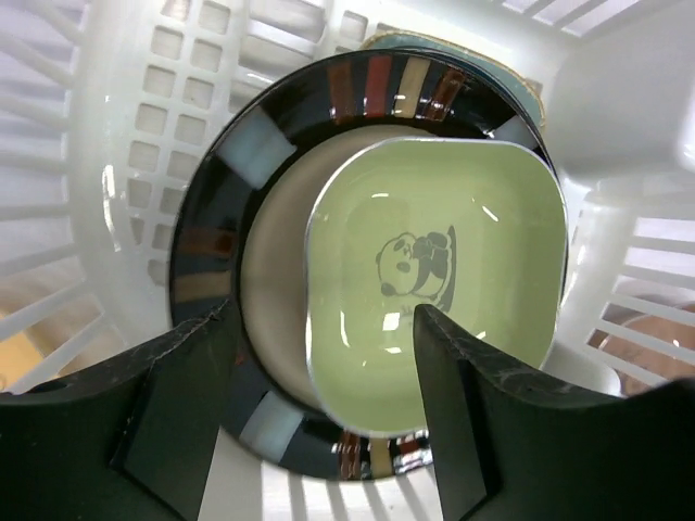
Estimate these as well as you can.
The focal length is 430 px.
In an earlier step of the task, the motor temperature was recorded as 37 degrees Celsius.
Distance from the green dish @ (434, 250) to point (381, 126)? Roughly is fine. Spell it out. seven centimetres
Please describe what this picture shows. A gripper is positioned above a white slatted basket in which a light green dish with a panda design rests on a larger, dark-rimmed round dish.
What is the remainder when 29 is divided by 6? The remainder is 5.
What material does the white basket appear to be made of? It appears to be made of plastic.
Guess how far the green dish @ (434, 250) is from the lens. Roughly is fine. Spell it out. twenty-three centimetres
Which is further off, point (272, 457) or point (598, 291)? point (598, 291)
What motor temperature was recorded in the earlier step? 37 degrees Celsius.
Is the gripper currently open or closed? The gripper is open.
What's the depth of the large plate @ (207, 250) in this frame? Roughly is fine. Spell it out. nineteen centimetres
